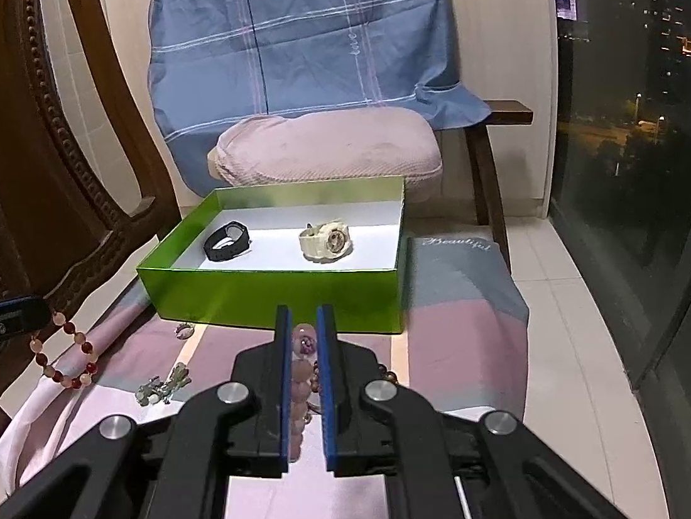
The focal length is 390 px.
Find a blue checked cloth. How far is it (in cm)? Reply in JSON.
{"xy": [289, 4], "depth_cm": 103.7}
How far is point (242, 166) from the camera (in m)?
0.62
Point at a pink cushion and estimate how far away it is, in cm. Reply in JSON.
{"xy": [355, 140], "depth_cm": 63.1}
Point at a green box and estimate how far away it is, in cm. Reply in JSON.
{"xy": [240, 291], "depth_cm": 36.1}
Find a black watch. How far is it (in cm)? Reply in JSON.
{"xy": [216, 248], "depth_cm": 50.7}
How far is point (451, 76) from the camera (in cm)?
103.8
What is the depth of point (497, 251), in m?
0.46
